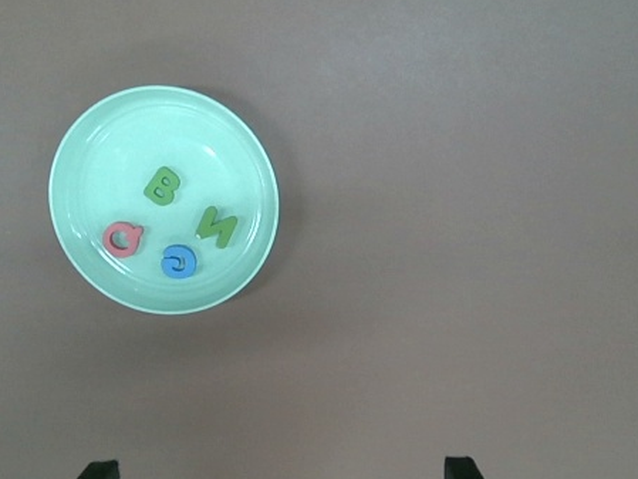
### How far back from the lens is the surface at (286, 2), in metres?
0.468 m

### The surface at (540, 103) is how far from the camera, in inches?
19.1 in

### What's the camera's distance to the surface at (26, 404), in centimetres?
53.9 cm

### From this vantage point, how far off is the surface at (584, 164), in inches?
19.5 in

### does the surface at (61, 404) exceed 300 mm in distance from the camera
Yes

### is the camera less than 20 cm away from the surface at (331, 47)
No

